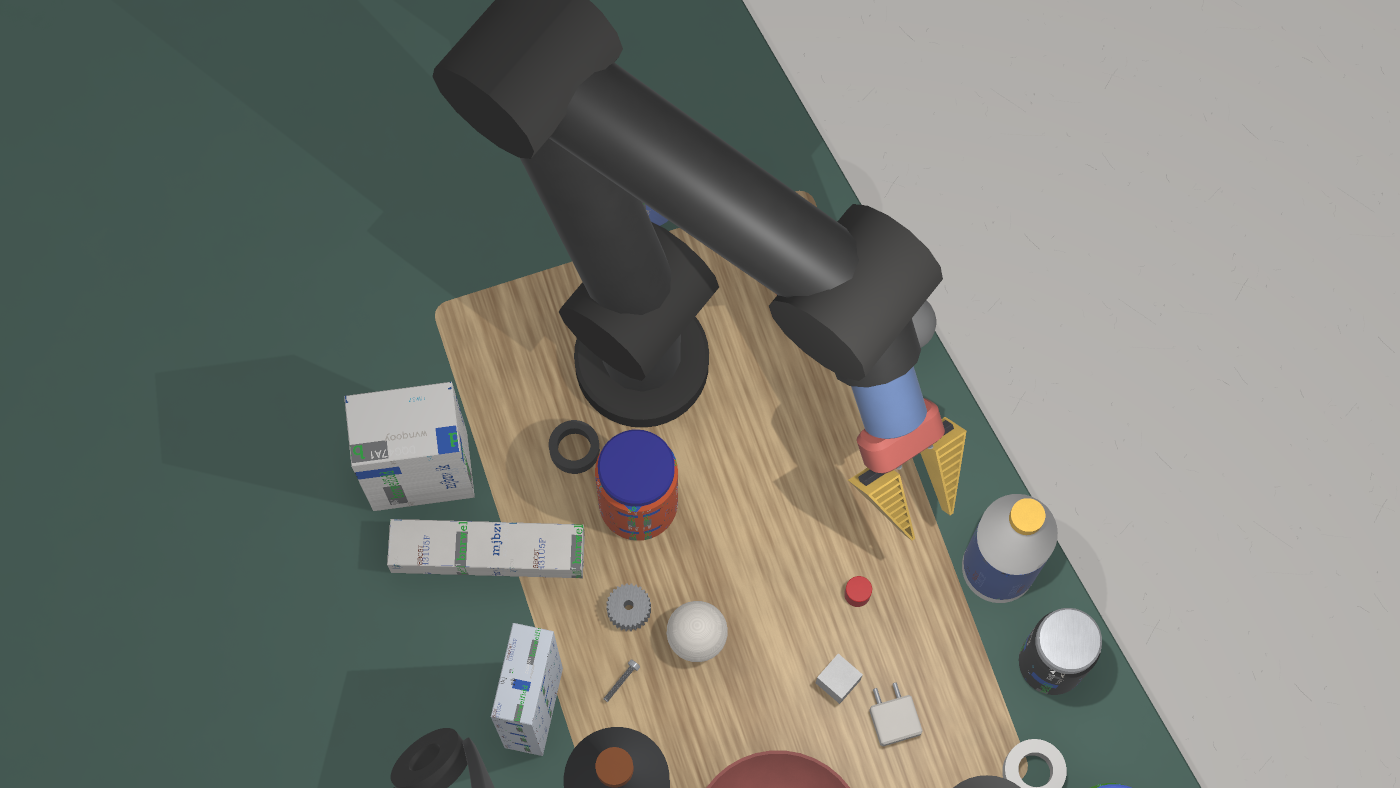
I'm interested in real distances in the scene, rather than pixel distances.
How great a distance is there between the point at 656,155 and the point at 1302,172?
154.7 centimetres

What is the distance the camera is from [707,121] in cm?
242.2

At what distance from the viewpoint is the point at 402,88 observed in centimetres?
242.9

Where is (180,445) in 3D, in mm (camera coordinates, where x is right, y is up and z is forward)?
(-499, -49, 2318)

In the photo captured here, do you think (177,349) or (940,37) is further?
(940,37)

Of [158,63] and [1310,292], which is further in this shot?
[1310,292]

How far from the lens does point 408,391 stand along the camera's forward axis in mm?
2165

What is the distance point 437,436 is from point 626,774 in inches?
15.53

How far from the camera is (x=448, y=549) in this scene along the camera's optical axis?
2.255m

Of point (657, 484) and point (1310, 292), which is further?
point (1310, 292)

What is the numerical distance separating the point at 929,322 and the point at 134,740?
2.764 ft

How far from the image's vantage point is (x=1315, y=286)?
3.109 m

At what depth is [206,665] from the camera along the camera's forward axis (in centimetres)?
225.6

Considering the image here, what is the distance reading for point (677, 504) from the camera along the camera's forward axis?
2287mm

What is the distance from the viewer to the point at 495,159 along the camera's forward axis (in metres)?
2.408

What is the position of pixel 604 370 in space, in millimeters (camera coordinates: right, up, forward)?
(-91, 22, 2307)

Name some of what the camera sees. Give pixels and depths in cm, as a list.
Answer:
- bottle [1009, 548]: 213.0 cm
- box [409, 446]: 215.0 cm

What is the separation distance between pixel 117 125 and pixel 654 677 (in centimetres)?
77.6
